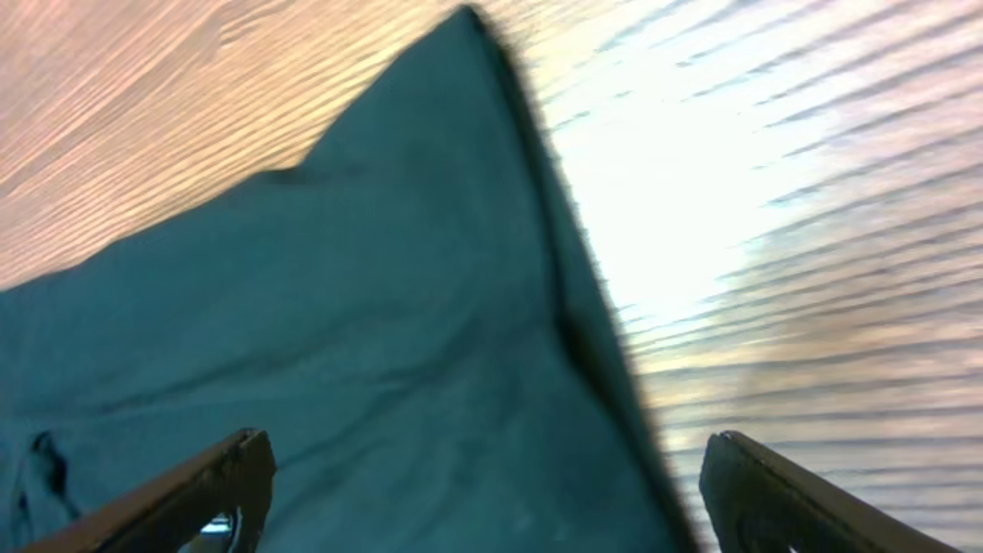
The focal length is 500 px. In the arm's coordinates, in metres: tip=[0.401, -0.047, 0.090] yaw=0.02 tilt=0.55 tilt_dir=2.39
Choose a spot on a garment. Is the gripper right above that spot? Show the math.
Garment: pixel (357, 312)
Spot straight below the gripper: (593, 356)
Gap right in the picture ≈ -0.110 m
Gap up in the picture ≈ 0.009 m
Picture right, in the arm's axes = (cos(yaw), sin(yaw)) = (cos(0.02), sin(0.02)) = (1.000, 0.020)
Picture up, in the arm's axes = (-sin(yaw), cos(yaw)) = (-0.020, 1.000)
Move = gap right × picture right + gap up × picture up = -0.110 × (1.000, 0.020) + 0.009 × (-0.020, 1.000) = (-0.110, 0.007) m
Target = tip + move = (0.401, -0.047) + (-0.110, 0.007) = (0.291, -0.040) m
Distance to move = √((-0.110)² + 0.007²) = 0.110 m
Lined up (within 0.02 m)? 0.110 ≥ 0.02, so no
